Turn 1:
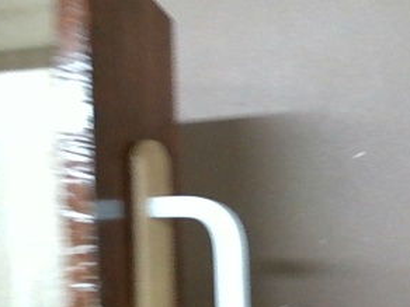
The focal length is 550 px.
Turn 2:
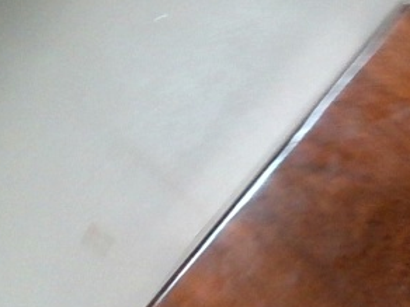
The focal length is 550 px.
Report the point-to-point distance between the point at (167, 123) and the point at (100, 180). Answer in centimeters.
Around 8.8 centimetres.
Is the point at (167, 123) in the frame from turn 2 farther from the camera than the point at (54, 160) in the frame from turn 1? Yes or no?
Yes.
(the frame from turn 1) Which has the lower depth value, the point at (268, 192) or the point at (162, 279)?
The point at (162, 279).
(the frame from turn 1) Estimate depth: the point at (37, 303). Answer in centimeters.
Around 24.9 centimetres.
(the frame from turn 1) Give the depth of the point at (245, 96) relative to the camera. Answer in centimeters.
Around 34.2 centimetres.
